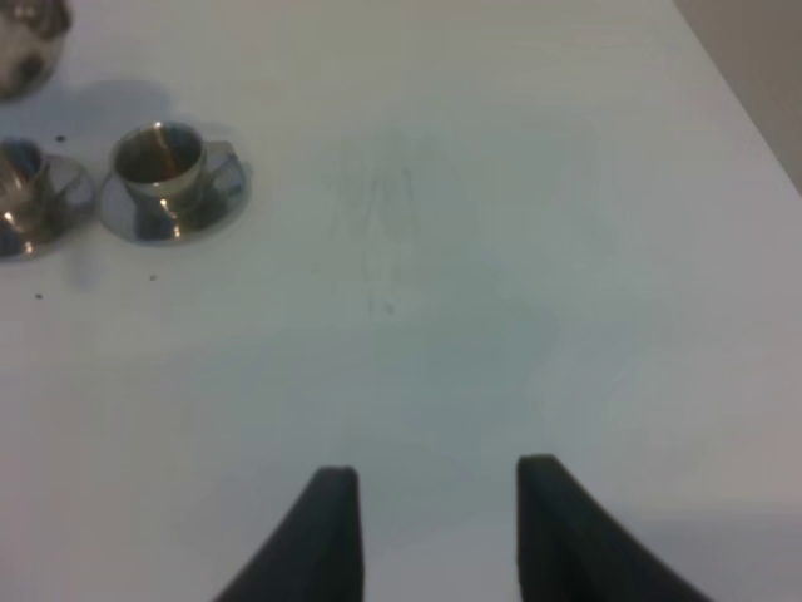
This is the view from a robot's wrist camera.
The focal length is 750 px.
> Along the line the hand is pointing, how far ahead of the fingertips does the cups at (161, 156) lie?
0.388 metres
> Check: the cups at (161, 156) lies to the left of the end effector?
yes
